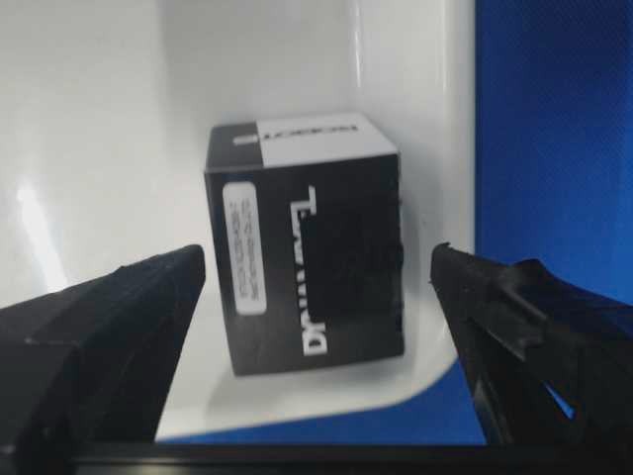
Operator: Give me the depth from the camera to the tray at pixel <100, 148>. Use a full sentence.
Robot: The distance from the camera to the tray at pixel <100, 148> is 198 mm.
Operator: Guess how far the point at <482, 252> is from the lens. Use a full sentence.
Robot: The point at <482, 252> has a depth from the camera of 225 mm.
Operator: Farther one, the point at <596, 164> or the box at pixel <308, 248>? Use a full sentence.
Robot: Depth comparison of the point at <596, 164> and the box at pixel <308, 248>: the farther is the point at <596, 164>.
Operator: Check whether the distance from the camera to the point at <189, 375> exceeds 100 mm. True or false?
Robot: True
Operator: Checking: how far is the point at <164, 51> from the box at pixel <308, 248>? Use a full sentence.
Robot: The distance of the point at <164, 51> from the box at pixel <308, 248> is about 83 mm.
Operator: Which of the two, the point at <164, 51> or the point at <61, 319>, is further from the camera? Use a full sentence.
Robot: When the point at <164, 51> and the point at <61, 319> are compared by camera distance, the farther is the point at <164, 51>.
